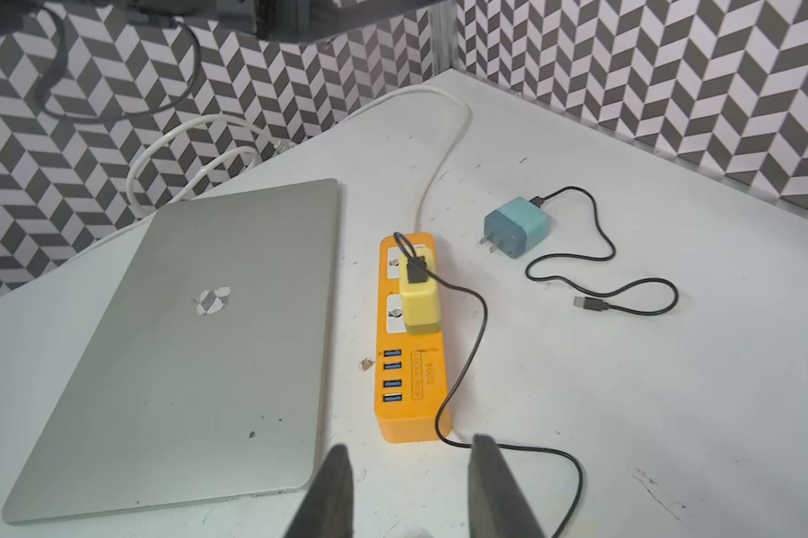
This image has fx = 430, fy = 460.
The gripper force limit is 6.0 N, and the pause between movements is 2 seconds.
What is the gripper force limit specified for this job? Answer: 6.0 N
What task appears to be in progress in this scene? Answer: The robot or gripper appears to be handling chargers and plugging them into or unplugging them from a power strip.
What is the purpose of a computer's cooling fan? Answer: To remove excess heat
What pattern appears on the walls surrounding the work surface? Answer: The walls bear a geometric pattern of slanted blocks in dark grey and white tones.
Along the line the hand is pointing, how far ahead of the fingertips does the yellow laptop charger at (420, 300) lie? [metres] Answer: 0.196 m.
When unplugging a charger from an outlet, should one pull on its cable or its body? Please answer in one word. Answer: Body
